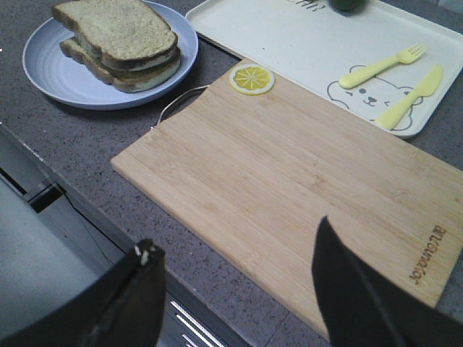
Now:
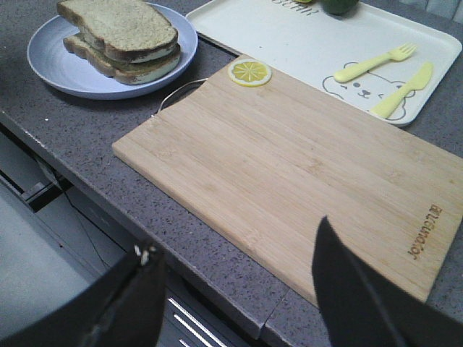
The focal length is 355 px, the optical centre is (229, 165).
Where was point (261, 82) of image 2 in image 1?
[263, 90]
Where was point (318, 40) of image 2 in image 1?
[323, 41]
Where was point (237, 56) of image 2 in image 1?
[239, 59]
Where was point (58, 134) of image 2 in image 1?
[57, 146]
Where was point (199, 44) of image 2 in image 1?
[200, 46]
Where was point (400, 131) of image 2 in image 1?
[405, 144]
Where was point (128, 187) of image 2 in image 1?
[127, 204]
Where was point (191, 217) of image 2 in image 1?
[191, 236]
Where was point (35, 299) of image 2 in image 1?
[41, 288]
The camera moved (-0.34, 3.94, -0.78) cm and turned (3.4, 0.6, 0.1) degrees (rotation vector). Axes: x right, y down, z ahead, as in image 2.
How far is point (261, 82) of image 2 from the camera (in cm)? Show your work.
In image 1: (263, 90)
Lens distortion: small
With the camera's turn undone = (263, 90) rotated by (-3.4, -0.6, -0.1) degrees = (259, 112)
Shift in y = 112 - 82 = 30 px
Pixels from centre = 112 - 165 = -53 px
Depth = (focal length × move down - pixels from centre × move ahead) / shift = (355 × 3.94 - (-53) × (-0.78)) / 30 = (1398.7 - 41.34) / 30 = 1357.36 / 30 = 45.2 cm
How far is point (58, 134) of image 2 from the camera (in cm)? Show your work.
In image 1: (57, 146)
Lens distortion: small
With the camera's turn undone = (57, 146) rotated by (-3.4, -0.6, -0.1) degrees = (53, 167)
Shift in y = 167 - 134 = 33 px
Pixels from centre = 167 - 165 = 2 px
Depth = (focal length × move down - pixels from centre × move ahead) / shift = (355 × 3.94 - 2 × (-0.78)) / 33 = (1398.7 - (-1.56)) / 33 = 1400.26 / 33 = 42.4 cm
